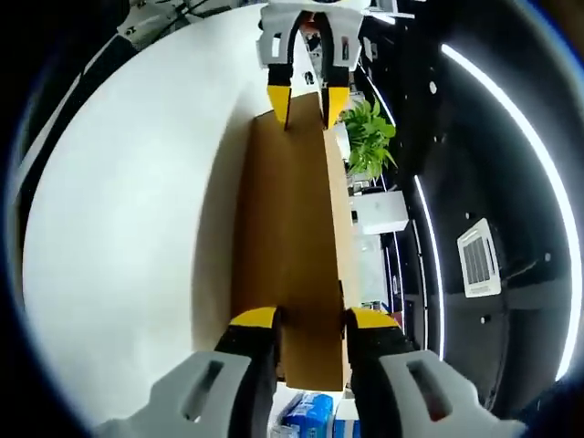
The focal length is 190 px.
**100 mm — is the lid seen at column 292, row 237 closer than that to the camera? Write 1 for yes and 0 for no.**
0

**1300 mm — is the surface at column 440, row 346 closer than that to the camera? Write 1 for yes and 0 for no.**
0

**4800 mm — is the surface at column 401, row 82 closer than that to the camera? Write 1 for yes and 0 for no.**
1

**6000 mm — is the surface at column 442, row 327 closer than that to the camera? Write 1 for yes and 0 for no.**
1

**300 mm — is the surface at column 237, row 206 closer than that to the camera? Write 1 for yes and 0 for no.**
1

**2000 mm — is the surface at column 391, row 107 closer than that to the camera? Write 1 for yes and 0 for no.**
0

